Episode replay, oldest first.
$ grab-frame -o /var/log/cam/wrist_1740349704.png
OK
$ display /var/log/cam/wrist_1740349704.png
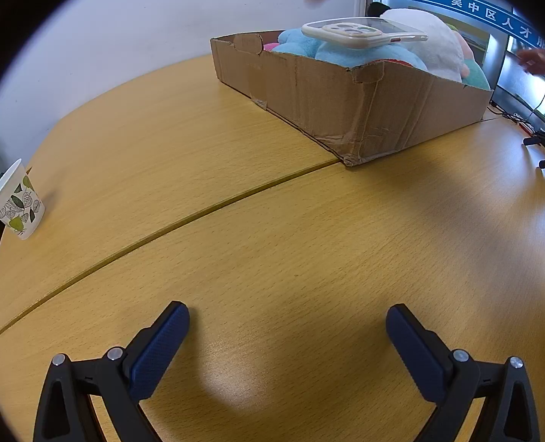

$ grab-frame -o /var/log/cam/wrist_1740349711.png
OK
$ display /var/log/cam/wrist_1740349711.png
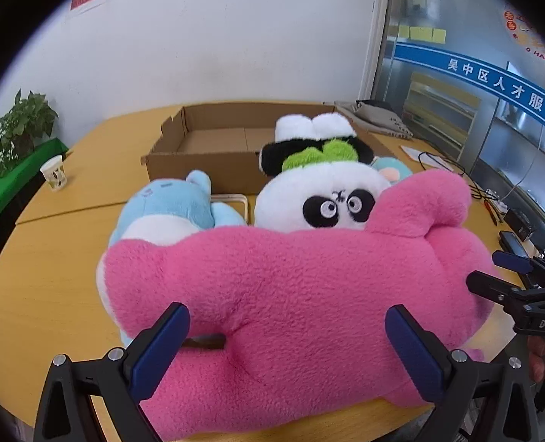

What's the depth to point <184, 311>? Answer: It's about 10.0 cm away.
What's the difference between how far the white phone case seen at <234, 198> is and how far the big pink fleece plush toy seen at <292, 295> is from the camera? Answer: Just about 22.1 cm.
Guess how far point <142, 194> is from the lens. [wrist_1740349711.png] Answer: It's about 20.7 cm away.
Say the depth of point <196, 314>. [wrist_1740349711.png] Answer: Around 11.4 cm.
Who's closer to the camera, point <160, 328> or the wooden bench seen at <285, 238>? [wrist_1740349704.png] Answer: That would be point <160, 328>.
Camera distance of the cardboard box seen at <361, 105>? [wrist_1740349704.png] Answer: 13.8 cm from the camera.
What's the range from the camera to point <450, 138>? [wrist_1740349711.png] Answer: Somewhere near 71.1 cm.
